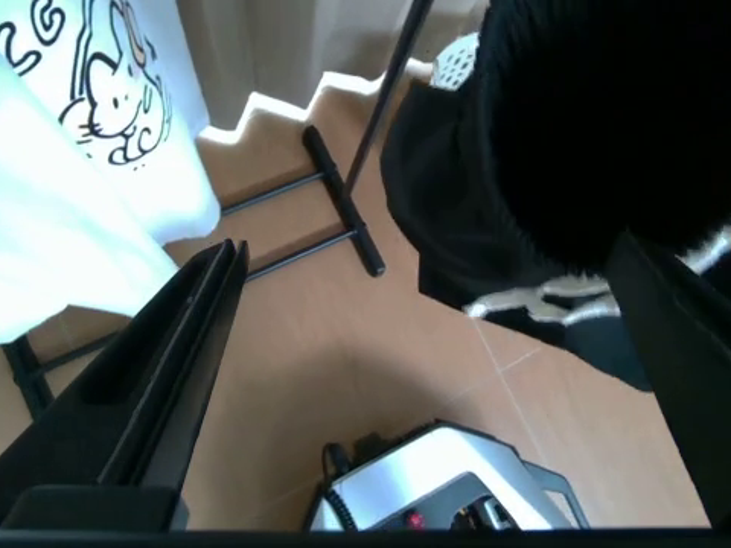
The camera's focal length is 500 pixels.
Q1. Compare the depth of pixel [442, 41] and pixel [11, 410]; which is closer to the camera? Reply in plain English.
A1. The nearer one is pixel [11, 410].

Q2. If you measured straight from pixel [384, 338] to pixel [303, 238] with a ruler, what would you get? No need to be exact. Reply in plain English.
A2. Around 32 centimeters, point to point.

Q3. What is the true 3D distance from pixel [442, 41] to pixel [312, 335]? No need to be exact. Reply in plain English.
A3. They're about 80 centimeters apart.

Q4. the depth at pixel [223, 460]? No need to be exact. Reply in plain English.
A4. The camera is 110 centimeters from pixel [223, 460].

